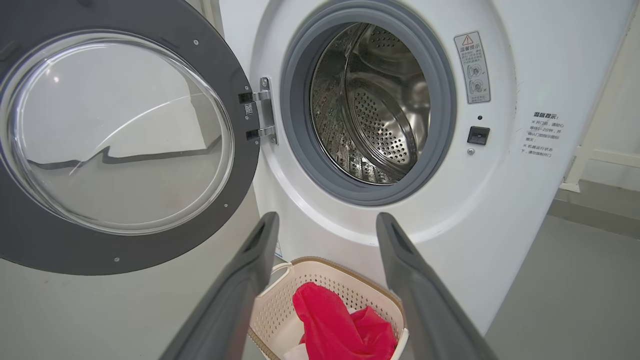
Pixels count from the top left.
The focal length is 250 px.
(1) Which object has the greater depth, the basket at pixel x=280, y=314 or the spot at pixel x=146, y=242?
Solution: basket at pixel x=280, y=314
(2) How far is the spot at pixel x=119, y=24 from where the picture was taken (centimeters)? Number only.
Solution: 35.6
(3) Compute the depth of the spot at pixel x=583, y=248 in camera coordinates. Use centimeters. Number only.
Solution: 78.1
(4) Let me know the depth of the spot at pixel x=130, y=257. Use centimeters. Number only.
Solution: 47.7
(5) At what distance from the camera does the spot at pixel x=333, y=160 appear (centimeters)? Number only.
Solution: 62.0
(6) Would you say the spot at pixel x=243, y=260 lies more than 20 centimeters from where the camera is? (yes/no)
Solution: no
